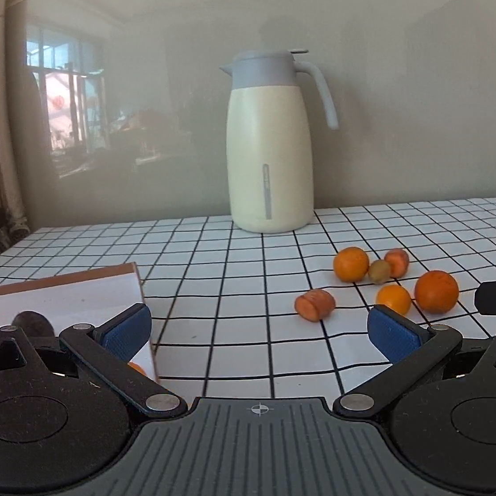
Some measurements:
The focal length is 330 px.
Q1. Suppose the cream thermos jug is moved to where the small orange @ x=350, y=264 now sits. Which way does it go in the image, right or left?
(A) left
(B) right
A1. B

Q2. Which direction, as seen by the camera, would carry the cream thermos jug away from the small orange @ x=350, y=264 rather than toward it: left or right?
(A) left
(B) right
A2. A

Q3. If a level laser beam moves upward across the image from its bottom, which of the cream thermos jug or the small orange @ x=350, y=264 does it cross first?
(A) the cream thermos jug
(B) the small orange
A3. B

